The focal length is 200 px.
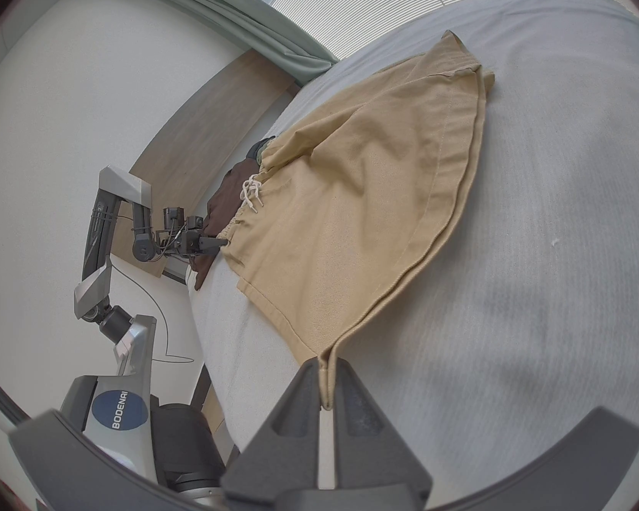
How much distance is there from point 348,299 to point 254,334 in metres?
0.124

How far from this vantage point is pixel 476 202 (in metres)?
0.094

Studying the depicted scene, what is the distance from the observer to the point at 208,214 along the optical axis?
586 millimetres

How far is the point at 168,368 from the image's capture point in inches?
35.11

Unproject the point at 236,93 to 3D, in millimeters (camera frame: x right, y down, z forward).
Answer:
(-499, -954, 920)

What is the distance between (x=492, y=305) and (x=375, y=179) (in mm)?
122

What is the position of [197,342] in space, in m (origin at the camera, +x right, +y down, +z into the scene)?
(-0.717, 0.508, 0.994)

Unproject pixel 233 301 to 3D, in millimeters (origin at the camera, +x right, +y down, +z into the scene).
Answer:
(-128, 67, 277)

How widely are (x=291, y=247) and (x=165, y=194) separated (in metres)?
0.976

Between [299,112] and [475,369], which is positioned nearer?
[475,369]

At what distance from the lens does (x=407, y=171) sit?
13.7 centimetres

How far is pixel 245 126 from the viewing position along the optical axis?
3.215ft

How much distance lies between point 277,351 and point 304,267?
8.0cm

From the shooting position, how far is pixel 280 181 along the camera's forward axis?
0.322 meters

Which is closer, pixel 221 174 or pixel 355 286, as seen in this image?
pixel 355 286

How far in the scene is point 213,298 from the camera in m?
0.360

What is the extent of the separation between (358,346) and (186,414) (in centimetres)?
36.3

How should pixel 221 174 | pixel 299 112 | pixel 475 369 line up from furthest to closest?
1. pixel 221 174
2. pixel 299 112
3. pixel 475 369

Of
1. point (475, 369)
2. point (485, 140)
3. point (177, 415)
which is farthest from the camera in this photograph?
point (177, 415)

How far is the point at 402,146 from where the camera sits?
0.144 meters

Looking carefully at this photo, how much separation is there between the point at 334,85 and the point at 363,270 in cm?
66.4

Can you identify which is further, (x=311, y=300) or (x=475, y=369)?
(x=311, y=300)

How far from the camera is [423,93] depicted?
0.137 m
